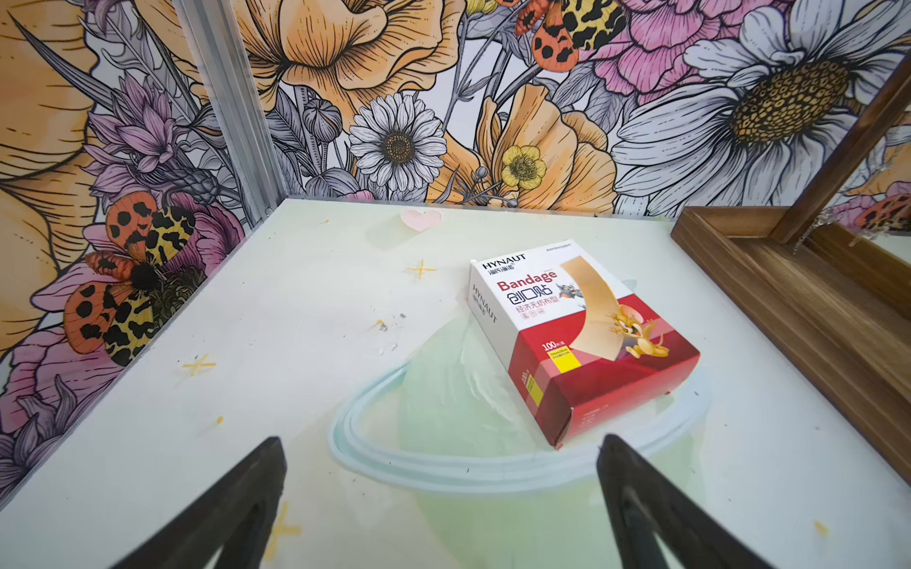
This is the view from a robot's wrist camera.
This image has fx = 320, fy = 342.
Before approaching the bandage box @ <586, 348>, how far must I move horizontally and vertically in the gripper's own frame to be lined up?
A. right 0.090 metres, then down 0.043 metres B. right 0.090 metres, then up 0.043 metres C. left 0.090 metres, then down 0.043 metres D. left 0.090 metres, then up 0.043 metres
A
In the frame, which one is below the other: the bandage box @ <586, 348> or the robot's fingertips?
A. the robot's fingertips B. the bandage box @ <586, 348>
A
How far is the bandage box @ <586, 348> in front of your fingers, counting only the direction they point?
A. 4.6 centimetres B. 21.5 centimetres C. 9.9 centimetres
C
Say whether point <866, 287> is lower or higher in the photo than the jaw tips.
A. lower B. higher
B
